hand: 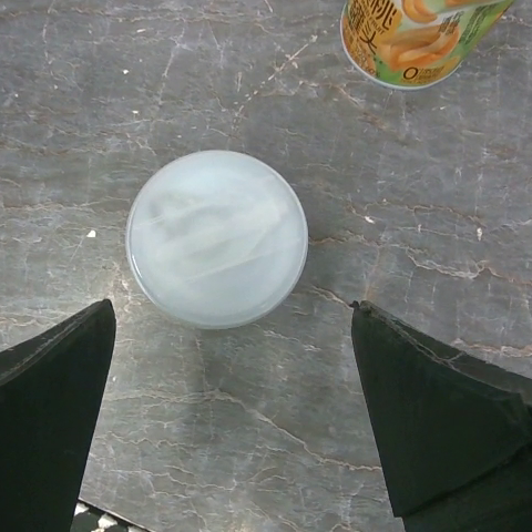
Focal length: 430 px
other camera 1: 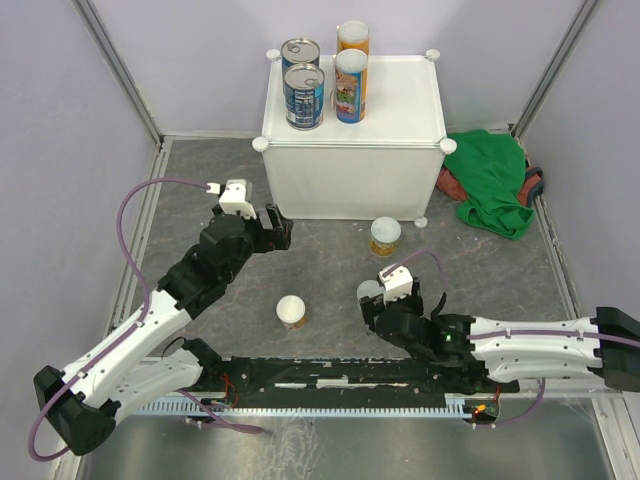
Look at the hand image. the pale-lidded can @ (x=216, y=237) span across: 0.067 m
